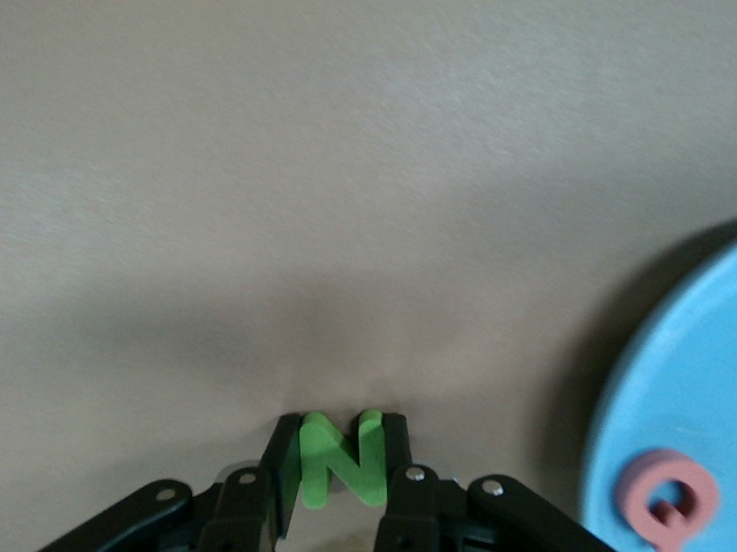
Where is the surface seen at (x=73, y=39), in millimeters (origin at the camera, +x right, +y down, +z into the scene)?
(-93, -75, 139)

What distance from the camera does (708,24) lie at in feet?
0.48

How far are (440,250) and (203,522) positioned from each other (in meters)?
0.10

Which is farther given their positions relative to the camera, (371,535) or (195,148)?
(371,535)

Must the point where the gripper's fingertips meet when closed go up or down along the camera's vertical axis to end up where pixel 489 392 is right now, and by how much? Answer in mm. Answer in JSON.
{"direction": "up", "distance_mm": 19}

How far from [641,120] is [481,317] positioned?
0.09 meters

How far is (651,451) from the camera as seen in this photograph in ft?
0.52

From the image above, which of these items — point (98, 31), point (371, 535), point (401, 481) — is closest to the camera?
point (401, 481)

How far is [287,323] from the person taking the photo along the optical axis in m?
0.15

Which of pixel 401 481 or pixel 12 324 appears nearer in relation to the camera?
pixel 401 481

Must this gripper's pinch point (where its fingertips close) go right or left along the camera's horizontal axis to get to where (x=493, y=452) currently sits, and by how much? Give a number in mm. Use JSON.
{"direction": "right", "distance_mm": 56}

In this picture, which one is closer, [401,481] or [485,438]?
[401,481]

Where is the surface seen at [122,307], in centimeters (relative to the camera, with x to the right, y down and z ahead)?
(-8.4, 1.0, 15.0)

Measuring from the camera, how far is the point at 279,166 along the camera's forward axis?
0.480 ft

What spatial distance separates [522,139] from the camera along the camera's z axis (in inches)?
5.85

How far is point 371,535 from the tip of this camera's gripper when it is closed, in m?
0.04

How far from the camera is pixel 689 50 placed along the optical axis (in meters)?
0.15

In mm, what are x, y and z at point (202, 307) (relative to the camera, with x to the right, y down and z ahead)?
(-58, 10, 151)

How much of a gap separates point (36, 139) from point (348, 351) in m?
0.12

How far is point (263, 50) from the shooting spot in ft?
0.46

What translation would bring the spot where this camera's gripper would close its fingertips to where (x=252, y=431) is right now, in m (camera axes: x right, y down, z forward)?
(-0.031, -0.005, -0.006)

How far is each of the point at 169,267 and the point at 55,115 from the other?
0.06 m

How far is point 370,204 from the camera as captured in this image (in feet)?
0.49

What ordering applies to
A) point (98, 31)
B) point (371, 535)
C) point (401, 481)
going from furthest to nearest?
point (371, 535) > point (98, 31) > point (401, 481)

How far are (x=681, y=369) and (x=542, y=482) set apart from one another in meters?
0.06

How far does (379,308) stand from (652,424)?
0.351 feet

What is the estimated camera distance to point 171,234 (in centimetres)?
14.8
